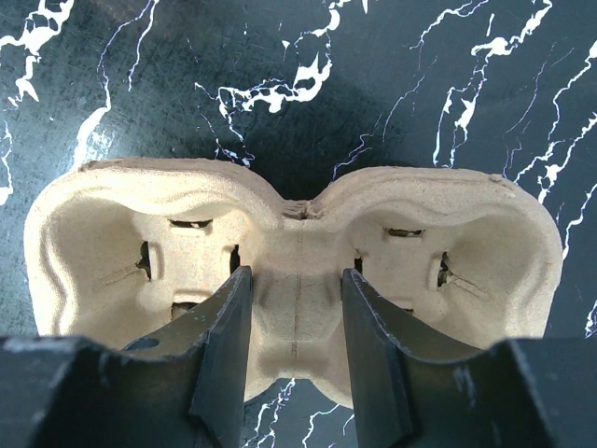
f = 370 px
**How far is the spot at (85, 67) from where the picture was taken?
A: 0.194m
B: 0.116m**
A

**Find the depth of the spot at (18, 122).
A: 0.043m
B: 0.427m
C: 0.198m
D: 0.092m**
C

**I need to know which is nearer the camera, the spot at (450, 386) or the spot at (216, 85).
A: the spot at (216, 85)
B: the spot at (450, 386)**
B

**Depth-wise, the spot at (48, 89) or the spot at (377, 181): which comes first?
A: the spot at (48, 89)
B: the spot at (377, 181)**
B

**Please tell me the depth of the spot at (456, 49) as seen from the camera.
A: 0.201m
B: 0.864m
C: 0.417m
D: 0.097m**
A

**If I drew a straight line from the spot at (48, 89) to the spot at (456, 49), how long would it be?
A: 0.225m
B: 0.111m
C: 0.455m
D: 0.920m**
A

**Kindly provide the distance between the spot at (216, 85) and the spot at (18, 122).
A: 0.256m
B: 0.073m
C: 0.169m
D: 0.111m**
D

